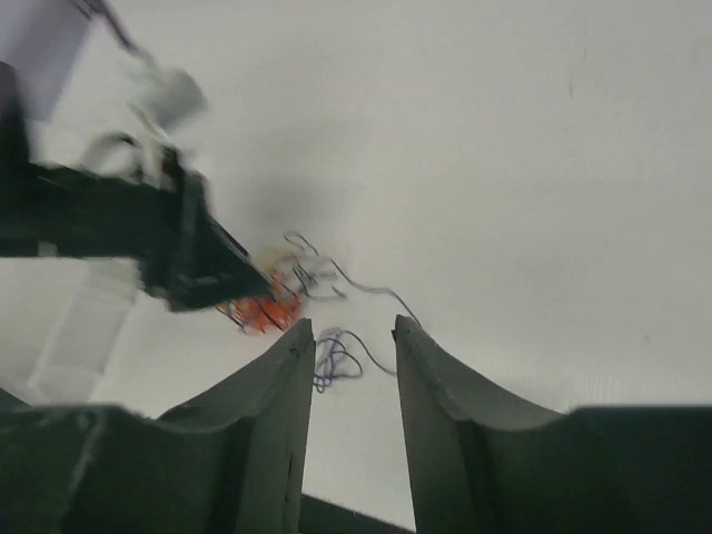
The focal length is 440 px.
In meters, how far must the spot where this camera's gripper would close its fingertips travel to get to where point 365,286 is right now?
0.286

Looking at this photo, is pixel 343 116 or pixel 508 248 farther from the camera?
pixel 343 116

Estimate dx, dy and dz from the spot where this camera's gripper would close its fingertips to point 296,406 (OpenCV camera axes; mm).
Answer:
(-13, 16, -43)

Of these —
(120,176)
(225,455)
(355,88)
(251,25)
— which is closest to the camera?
(225,455)

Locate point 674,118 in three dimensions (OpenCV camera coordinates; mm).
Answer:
(295, -139, 392)

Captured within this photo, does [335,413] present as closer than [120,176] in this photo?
No

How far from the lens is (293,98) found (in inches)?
21.51

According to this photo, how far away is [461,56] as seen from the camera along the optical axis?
1.582 feet

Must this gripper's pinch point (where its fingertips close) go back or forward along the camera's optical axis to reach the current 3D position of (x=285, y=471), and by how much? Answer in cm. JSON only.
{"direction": "back", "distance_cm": 5.8}

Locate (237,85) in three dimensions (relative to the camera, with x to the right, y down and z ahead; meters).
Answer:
(-0.160, -0.253, 0.589)

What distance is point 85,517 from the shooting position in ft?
0.104

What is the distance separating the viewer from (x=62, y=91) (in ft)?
2.446

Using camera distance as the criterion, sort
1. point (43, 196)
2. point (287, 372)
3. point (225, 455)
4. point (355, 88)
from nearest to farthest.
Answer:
point (225, 455)
point (287, 372)
point (43, 196)
point (355, 88)

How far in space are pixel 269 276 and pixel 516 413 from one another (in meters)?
0.424

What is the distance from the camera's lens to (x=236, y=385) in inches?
3.44

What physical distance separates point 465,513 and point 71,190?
0.295 metres

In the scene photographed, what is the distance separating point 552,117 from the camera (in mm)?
427

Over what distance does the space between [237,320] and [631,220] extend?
39.1 centimetres

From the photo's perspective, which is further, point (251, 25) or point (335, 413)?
point (251, 25)

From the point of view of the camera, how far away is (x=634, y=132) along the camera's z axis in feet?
1.308

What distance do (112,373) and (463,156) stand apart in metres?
0.473

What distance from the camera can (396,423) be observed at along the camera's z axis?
1.262 ft

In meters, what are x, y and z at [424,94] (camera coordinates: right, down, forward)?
(0.078, -0.197, 0.482)

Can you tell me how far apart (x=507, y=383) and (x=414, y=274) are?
130 millimetres

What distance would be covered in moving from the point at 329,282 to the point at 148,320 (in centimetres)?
23.7

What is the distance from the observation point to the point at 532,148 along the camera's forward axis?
423 millimetres

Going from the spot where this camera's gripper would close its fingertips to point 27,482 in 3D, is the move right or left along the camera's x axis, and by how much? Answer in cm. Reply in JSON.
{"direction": "left", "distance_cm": 2.1}
